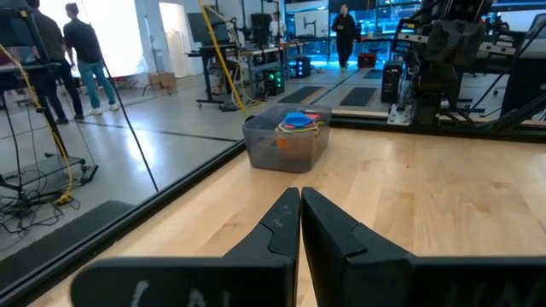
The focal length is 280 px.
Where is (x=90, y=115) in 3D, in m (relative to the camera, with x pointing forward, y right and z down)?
(4.393, -2.969, -0.657)

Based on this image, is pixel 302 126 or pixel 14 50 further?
pixel 14 50

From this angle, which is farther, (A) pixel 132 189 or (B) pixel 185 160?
(B) pixel 185 160

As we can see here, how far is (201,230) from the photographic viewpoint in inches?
14.75

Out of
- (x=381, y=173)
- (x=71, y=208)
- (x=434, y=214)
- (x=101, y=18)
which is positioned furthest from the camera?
(x=101, y=18)

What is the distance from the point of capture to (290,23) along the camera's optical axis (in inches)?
195.57

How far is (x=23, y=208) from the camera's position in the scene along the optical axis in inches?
81.30

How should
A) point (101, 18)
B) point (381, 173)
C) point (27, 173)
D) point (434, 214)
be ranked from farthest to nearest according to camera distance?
1. point (101, 18)
2. point (27, 173)
3. point (381, 173)
4. point (434, 214)

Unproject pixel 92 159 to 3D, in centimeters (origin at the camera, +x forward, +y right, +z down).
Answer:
(288.5, -192.1, 3.5)

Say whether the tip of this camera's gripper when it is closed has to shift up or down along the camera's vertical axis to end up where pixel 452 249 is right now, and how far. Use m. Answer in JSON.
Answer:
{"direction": "down", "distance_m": 0.086}

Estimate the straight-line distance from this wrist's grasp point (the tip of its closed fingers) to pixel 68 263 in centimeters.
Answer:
33.6

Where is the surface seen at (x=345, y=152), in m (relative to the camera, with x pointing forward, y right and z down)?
(0.583, 0.147, -0.009)

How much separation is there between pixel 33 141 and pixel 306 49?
13.840 feet

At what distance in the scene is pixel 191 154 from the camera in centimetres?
285.5

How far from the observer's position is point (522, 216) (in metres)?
0.356

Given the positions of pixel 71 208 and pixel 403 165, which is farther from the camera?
pixel 71 208

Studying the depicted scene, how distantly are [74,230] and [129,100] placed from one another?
3.924 metres

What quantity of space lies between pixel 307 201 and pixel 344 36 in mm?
5209

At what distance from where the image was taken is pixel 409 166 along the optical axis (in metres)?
0.502

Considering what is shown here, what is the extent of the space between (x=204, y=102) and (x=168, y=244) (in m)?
4.719

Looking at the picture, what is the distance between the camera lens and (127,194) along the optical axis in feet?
7.162

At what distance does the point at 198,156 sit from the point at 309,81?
9.978 ft

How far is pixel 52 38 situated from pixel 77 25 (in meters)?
1.623

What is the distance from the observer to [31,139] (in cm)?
292.6

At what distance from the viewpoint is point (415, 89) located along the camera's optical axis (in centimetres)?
62.4

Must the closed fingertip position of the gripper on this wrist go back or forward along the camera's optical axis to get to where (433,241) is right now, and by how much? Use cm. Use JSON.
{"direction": "forward", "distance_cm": 21.4}

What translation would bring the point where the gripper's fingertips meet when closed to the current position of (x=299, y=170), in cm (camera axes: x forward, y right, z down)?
(39.4, 3.5, 0.6)
